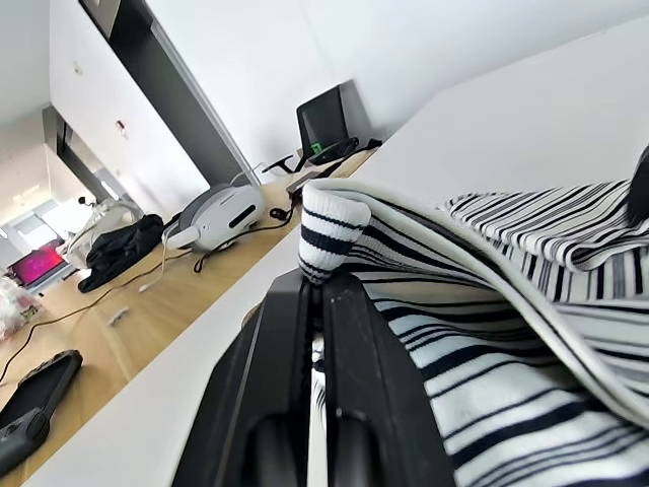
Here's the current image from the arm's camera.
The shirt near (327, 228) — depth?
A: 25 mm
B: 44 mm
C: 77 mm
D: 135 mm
C

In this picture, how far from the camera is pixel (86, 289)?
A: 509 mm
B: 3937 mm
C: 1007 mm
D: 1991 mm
C

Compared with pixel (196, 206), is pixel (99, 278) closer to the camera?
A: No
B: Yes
A

